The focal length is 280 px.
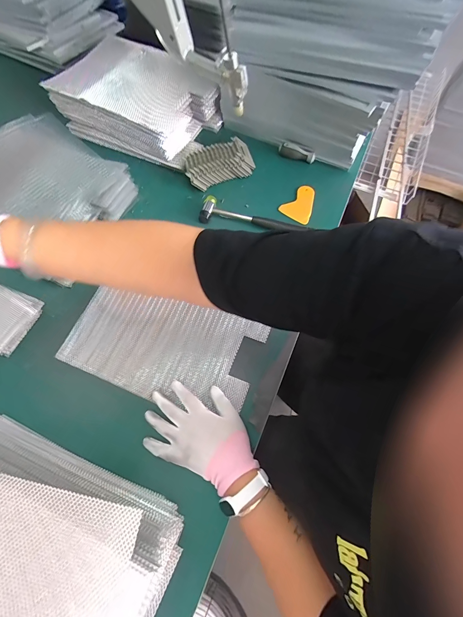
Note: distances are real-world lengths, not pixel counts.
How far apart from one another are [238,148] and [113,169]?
0.937 ft

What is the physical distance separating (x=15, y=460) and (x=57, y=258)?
0.26 metres

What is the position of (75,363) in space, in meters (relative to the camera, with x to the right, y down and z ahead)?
(-0.267, 0.094, 0.480)

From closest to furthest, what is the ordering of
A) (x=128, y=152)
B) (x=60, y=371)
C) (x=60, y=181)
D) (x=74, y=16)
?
1. (x=60, y=371)
2. (x=60, y=181)
3. (x=128, y=152)
4. (x=74, y=16)

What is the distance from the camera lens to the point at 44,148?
0.57m

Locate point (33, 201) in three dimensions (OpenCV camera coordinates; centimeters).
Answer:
(-39.5, -21.3, 55.9)

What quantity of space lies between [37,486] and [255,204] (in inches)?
23.60

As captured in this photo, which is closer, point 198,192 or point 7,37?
point 198,192

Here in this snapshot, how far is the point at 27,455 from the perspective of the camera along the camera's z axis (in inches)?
14.94

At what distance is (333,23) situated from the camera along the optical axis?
446mm

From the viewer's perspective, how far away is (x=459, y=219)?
3.484 ft

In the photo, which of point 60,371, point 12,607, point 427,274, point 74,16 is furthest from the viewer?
point 74,16

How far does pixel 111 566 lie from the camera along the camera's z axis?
0.888ft

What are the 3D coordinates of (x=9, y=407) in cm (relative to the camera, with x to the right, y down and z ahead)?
(-36.2, 16.1, 45.7)

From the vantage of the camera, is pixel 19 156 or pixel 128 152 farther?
pixel 128 152

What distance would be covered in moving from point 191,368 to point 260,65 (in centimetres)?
58.6

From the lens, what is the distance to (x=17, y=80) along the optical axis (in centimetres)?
80.6

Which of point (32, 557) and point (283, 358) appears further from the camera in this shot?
point (283, 358)

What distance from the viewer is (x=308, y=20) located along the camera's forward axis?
0.45m

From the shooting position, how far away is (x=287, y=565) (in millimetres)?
338

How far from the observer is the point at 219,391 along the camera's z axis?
1.496 ft

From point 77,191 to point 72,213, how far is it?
0.150 feet

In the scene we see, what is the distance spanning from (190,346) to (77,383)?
0.656 ft
